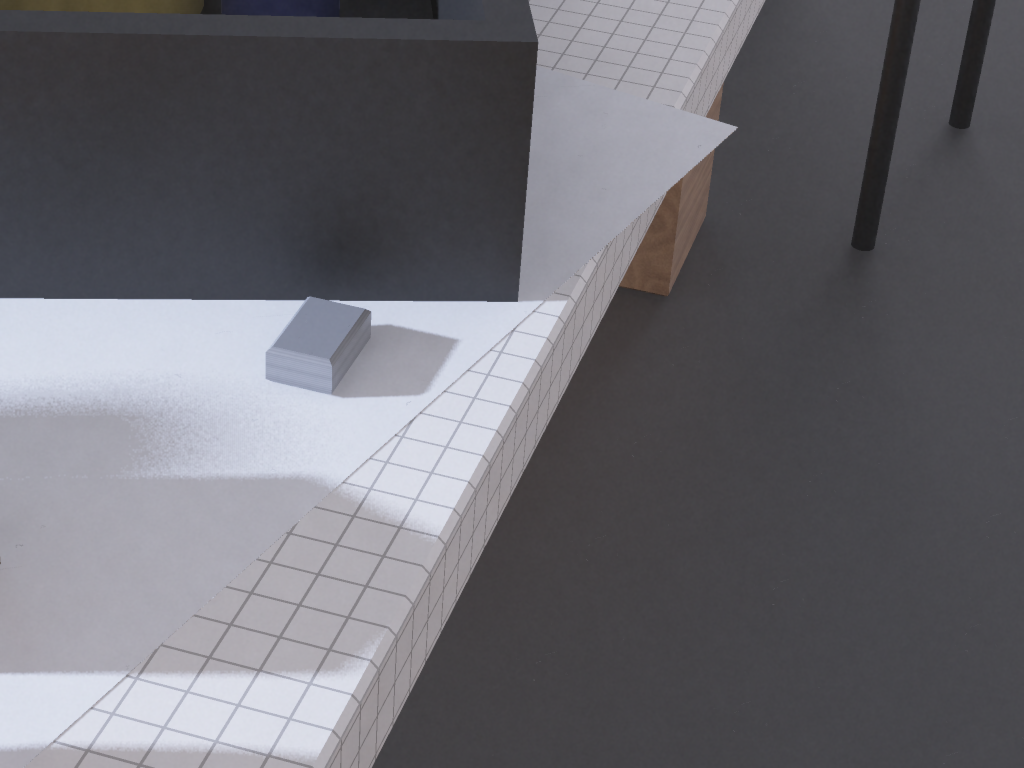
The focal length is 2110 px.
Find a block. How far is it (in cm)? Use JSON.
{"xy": [318, 345], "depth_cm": 51.5}
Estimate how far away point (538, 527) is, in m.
2.011
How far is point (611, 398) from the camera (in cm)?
220.0
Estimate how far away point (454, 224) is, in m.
0.543
